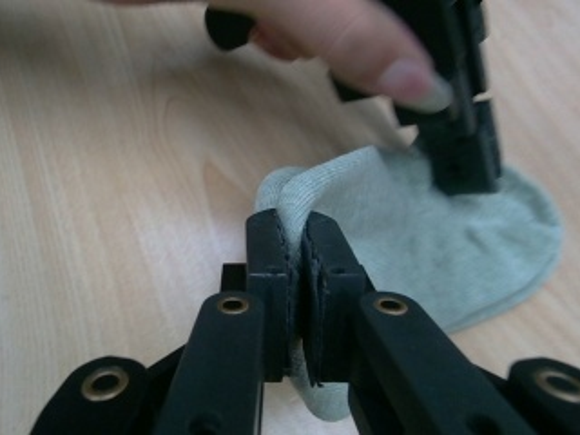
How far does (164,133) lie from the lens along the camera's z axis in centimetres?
18.4

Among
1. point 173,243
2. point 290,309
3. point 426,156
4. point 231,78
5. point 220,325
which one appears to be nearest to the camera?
point 220,325

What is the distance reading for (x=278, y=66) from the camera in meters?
0.222

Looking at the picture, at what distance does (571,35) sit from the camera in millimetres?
306

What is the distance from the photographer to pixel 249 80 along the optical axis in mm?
212

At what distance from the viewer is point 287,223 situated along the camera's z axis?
0.332 ft

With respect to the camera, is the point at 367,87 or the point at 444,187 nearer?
the point at 367,87

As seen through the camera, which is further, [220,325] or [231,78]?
[231,78]

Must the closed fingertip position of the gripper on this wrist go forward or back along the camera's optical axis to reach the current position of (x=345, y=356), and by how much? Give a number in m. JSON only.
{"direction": "back", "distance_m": 0.033}

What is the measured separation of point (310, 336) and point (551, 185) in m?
0.205

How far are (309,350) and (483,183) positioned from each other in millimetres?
131

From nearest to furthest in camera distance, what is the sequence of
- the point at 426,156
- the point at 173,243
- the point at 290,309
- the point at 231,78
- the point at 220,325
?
the point at 220,325 → the point at 290,309 → the point at 173,243 → the point at 426,156 → the point at 231,78

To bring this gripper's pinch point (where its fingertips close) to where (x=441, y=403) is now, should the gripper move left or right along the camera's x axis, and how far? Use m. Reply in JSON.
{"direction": "right", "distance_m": 0.020}

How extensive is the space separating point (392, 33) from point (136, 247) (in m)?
0.120

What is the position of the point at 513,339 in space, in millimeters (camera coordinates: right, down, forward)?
(97, 53, 181)

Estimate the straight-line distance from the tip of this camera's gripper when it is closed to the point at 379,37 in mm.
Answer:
66

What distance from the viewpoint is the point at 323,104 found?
0.217m

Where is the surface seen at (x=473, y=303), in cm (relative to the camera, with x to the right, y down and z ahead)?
(7.8, 3.7, 17.6)

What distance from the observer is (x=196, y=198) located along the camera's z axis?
0.173 metres

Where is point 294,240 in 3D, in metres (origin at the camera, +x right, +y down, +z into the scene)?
(0.001, 0.006, 0.097)

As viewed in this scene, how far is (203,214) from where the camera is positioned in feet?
0.559

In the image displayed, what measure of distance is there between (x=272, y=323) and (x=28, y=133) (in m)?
0.156

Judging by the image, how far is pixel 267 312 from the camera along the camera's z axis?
0.078 m

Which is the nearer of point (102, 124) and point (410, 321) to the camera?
point (410, 321)

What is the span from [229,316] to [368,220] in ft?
0.373

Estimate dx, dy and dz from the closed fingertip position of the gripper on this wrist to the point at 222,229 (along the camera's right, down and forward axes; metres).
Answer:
(-0.028, -0.001, 0.057)

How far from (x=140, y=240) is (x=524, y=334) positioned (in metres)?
0.172
